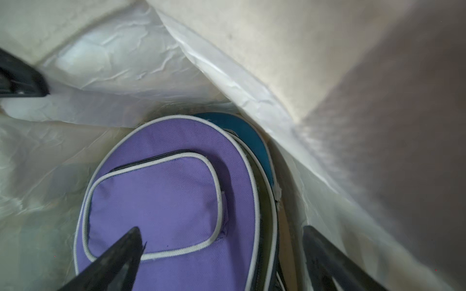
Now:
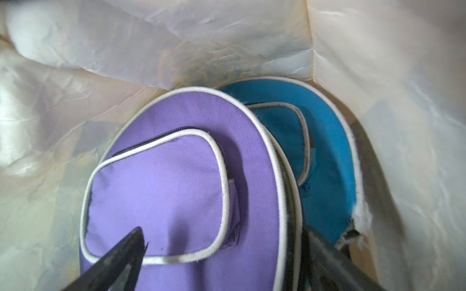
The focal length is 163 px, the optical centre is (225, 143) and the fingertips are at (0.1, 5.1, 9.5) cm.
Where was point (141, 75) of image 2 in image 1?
[108, 121]
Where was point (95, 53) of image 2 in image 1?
[75, 114]
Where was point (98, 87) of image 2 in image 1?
[71, 133]
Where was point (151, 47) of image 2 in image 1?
[117, 106]
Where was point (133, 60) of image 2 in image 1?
[103, 114]
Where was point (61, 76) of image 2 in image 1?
[40, 128]
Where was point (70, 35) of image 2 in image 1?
[60, 107]
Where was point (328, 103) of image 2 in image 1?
[255, 130]
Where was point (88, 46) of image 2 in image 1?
[72, 111]
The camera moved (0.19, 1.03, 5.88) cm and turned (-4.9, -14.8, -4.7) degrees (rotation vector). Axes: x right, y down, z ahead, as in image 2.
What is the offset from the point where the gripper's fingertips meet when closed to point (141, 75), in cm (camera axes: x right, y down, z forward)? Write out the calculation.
Same point in image 1: (108, 121)
Lens distortion: small, but non-square pixels can throw off triangulation
Depth by eye ≈ 14.4 cm
Right of the camera ≈ -7.4 cm
Down from the camera ≈ -5.6 cm
Offset = (right, down, depth) − fingertips = (-7.4, -5.6, 14.4) − (0.1, 5.1, 9.5) = (-7.5, -10.7, 4.9) cm
Would closing now pinch that exact spot? no
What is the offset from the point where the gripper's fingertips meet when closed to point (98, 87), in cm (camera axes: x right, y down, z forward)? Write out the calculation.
Same point in image 1: (71, 133)
Lens distortion: small
Without the rotation = (71, 133) rotated by (4.9, 14.8, 4.7) degrees = (137, 113)
Disparity in x = 137 − 98 = 39 px
Pixels from centre = 137 − 225 = -88 px
Depth = (focal length × move right − pixels from centre × move ahead) ÷ disparity = (163 × 0.19 − (-88) × 5.88) ÷ 39 = (30.97 − (-517.44)) ÷ 39 = 548.41 ÷ 39 = 14.1 cm
Right of the camera ≈ -11.0 cm
Down from the camera ≈ -4.6 cm
Offset = (right, down, depth) − fingertips = (-11.0, -4.6, 14.1) − (0.1, 5.1, 9.5) = (-11.1, -9.7, 4.6) cm
Would closing now pinch that exact spot? no
